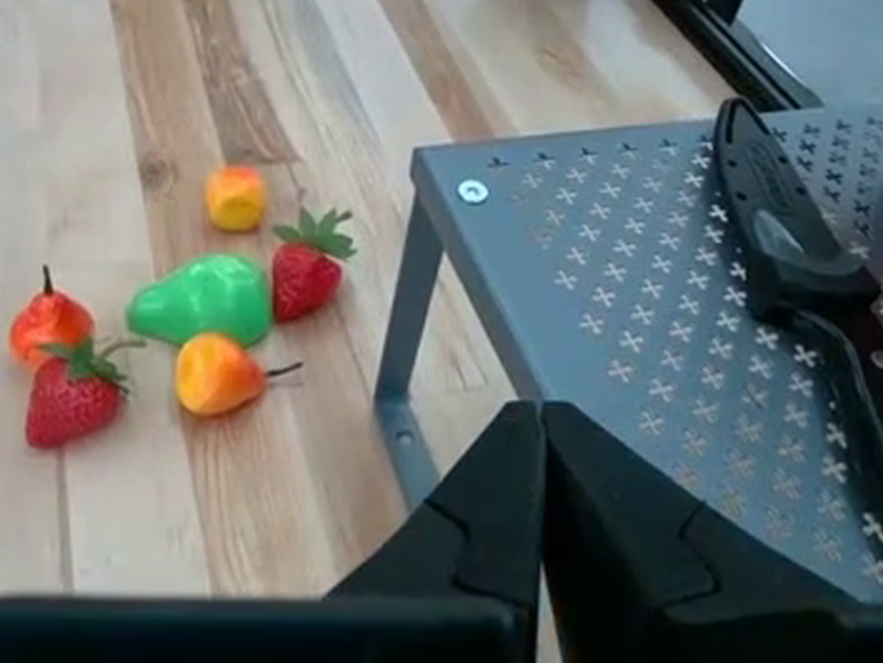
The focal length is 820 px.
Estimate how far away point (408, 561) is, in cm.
6.4
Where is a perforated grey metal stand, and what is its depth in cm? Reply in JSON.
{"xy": [571, 218], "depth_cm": 24.2}
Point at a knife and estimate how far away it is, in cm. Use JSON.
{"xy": [809, 281], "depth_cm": 22.1}
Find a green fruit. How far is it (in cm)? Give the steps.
Pixel: (208, 296)
Edge pixels: (134, 297), (269, 302)
Size in pixels = √((269 − 134)² + (302 − 297)²) = 135 px
True size ≈ 5.8 cm
Distance from the camera = focal length × true size / size in pixels = 820 × 5.8 / 135 = 35.2 cm
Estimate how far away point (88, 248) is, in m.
0.38
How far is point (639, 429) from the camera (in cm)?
19.5
